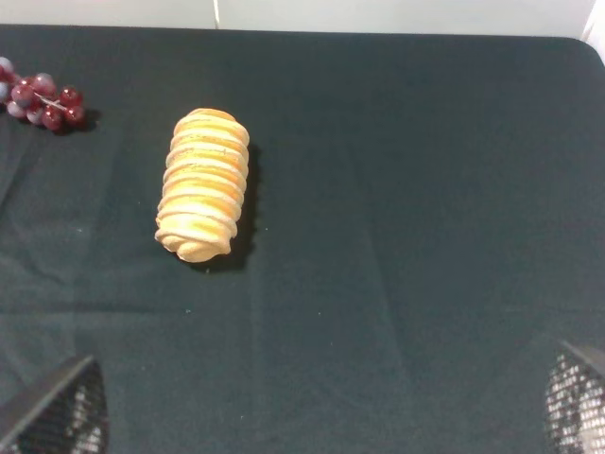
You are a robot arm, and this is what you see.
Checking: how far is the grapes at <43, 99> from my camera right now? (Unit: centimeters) Around 49.9 centimeters.
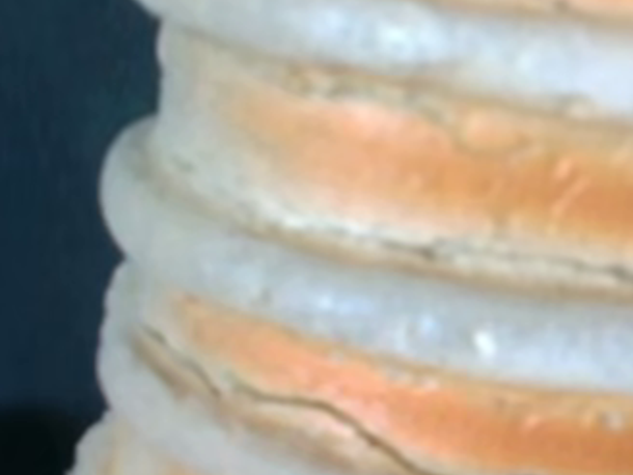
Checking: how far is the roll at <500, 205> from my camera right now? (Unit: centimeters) Around 7.7 centimeters.
